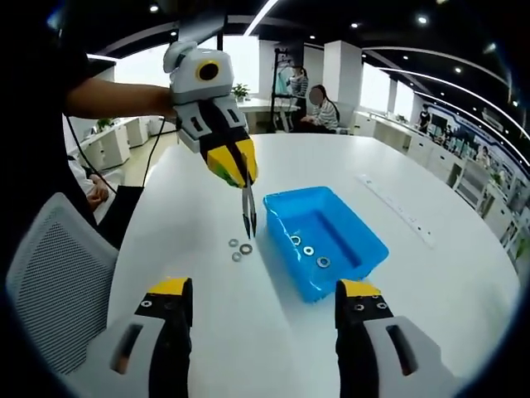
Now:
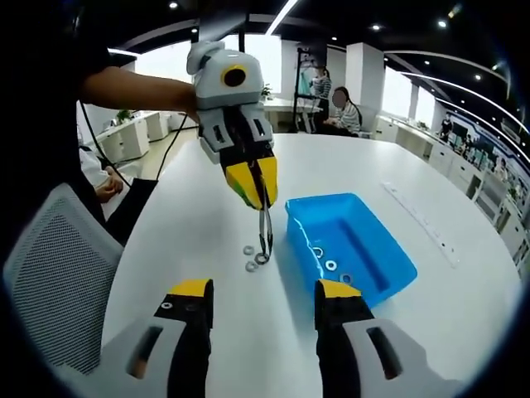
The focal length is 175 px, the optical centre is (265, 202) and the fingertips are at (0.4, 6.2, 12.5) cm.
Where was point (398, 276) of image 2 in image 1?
[371, 256]
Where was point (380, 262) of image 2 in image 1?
[354, 245]
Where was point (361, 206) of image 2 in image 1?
[334, 198]
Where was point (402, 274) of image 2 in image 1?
[374, 253]
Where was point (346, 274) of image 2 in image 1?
[323, 257]
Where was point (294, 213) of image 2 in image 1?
[271, 206]
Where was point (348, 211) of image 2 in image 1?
[322, 203]
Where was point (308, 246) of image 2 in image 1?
[286, 235]
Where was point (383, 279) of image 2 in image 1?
[357, 259]
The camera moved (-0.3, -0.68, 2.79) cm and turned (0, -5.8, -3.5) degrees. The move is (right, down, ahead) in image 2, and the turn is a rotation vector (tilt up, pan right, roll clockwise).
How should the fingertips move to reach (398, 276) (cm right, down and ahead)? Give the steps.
Same point in image 1: (371, 256)
Lens distortion: too large to triangulate
Depth ≈ 15.6 cm
Right of the camera ≈ 16.4 cm
Down from the camera ≈ 9.1 cm
From the fingertips = (right, down, depth) − fingertips = (16.4, 9.1, 15.6) − (0.4, 6.2, 12.5) = (16.0, 2.9, 3.1) cm
If I closed now, would that point be between the fingertips? no
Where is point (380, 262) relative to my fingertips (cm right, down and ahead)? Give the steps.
Same point in image 1: (354, 245)
Lens distortion: too large to triangulate
Depth ≈ 19.2 cm
Right of the camera ≈ 15.6 cm
Down from the camera ≈ 8.1 cm
From the fingertips = (right, down, depth) − fingertips = (15.6, 8.1, 19.2) − (0.4, 6.2, 12.5) = (15.2, 1.9, 6.7) cm
If I closed now, would that point be between the fingertips? no
